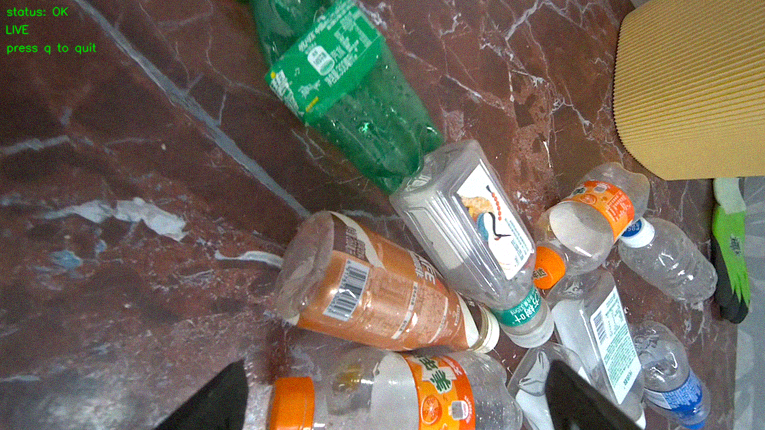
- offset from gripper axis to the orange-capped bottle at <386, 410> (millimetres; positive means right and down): -4, 71
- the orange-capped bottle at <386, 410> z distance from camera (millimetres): 157
